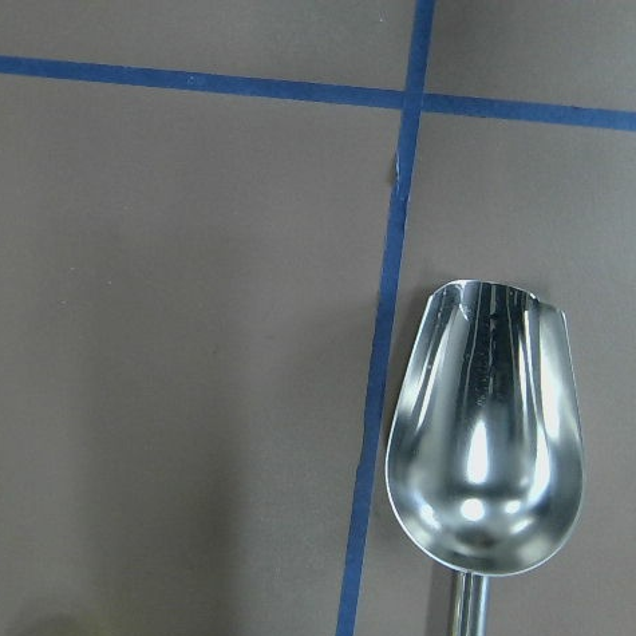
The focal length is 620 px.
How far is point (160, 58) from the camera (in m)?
0.348
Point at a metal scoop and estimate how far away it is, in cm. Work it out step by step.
Position in the image: (484, 449)
Edges: (387, 461), (581, 461)
Size in pixels = 581 - 387 = 194 px
True size ≈ 9.9 cm
Distance = focal length · true size / size in pixels = 620 · 9.9 / 194 = 31.6 cm
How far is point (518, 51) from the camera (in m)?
0.335
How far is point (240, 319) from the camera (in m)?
0.353
